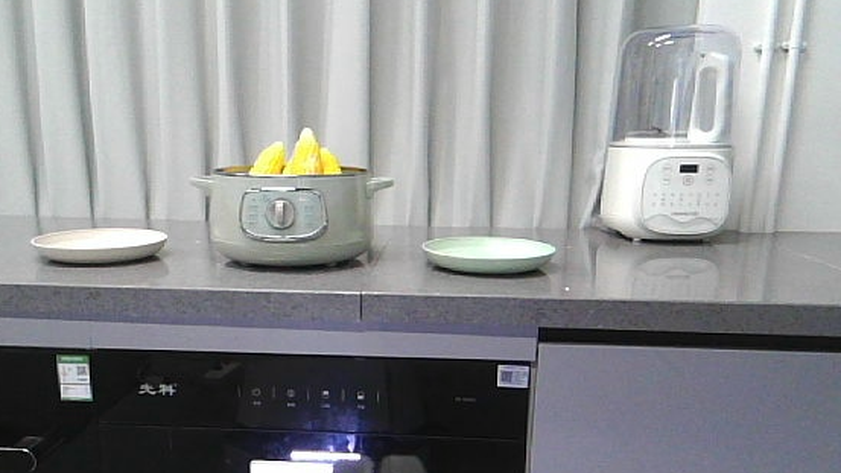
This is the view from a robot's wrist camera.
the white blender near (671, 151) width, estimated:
20.6 cm
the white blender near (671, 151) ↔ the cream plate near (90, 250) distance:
94.5 cm
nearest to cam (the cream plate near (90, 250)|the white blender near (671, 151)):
the cream plate
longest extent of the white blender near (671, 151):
36.3 cm
